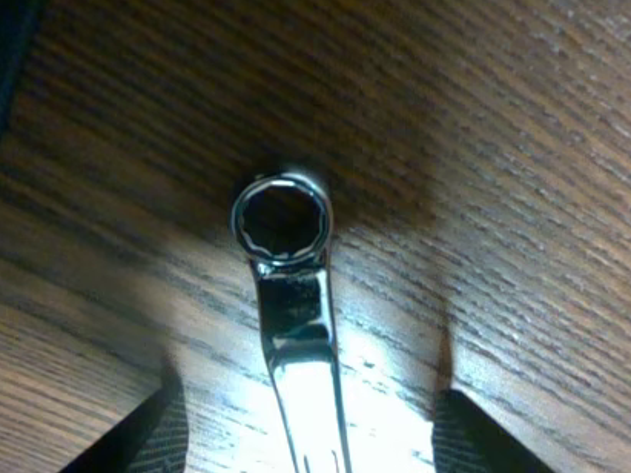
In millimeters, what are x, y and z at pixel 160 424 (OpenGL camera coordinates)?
(-25, -30, -79)

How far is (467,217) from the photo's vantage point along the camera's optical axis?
84 millimetres

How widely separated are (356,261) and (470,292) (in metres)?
0.022

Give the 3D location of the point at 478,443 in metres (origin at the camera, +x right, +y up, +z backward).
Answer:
(0.023, -0.029, -0.071)

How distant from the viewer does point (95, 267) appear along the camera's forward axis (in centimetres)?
8.4

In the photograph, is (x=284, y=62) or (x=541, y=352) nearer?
(x=284, y=62)

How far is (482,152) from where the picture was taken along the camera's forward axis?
8.0cm

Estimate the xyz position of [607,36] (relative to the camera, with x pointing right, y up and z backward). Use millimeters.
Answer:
(43, 30, -74)

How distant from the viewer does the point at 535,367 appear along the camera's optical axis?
9.8 cm

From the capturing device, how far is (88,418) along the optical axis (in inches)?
3.83

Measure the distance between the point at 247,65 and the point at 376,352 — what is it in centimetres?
5.6

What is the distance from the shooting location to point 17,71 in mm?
70

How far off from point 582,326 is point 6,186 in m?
0.104

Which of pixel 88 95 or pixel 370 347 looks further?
pixel 370 347

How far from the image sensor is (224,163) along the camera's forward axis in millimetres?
78

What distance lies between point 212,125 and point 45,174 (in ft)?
0.090

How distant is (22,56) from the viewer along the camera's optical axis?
0.227ft

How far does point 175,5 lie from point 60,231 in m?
0.040

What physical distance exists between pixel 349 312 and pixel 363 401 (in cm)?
2.1

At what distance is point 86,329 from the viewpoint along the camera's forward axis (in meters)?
0.089
